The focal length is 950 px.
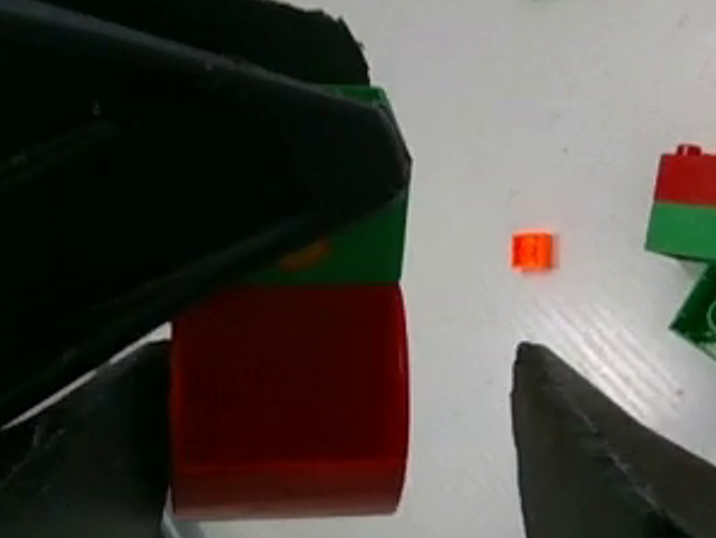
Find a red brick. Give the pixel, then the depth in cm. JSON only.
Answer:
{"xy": [289, 399], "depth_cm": 13.0}

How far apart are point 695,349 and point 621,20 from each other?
0.148m

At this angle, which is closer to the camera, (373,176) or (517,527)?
(373,176)

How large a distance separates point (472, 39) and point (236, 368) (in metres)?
0.367

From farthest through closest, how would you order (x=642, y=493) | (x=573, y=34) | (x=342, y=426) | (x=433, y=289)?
(x=433, y=289)
(x=573, y=34)
(x=342, y=426)
(x=642, y=493)

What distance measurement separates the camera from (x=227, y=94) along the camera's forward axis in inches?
4.35

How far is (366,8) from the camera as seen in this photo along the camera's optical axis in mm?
516

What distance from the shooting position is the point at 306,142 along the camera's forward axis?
0.115 metres

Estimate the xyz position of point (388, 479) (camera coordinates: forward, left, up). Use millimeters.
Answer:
(132, -4, -29)

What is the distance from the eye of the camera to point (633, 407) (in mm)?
389

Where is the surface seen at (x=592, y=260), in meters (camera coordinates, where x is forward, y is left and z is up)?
(0.409, -0.102, 0.004)

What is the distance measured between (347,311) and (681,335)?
0.845ft

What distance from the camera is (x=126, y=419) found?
4.73 inches

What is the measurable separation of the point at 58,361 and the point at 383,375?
0.043 metres

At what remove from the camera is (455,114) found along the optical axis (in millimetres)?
467

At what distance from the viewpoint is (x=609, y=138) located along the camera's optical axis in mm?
410

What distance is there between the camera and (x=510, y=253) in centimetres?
43.7

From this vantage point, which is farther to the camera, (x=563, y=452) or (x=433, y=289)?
(x=433, y=289)
